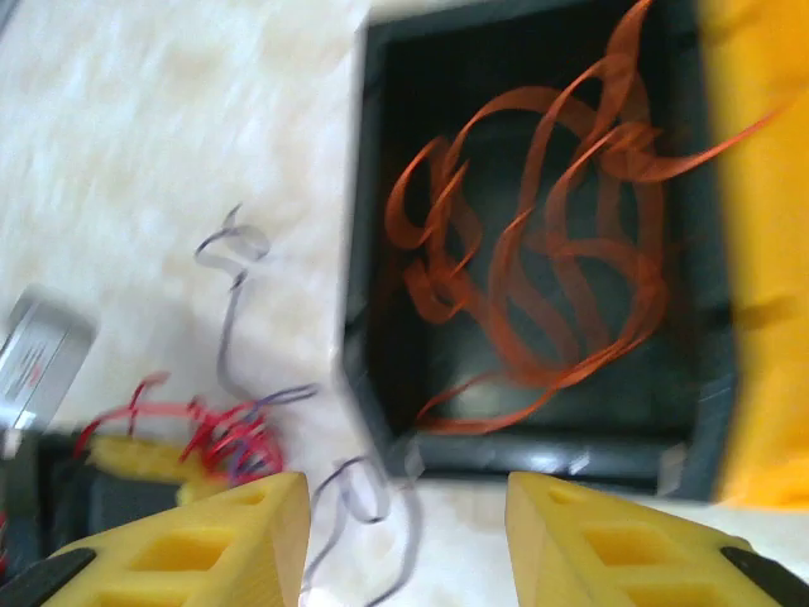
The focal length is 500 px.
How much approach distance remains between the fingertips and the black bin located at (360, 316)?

83 mm.

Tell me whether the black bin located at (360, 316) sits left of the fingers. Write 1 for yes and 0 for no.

1

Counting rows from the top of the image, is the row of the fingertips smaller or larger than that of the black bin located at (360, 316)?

Larger.

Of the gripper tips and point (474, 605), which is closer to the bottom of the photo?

Point (474, 605).

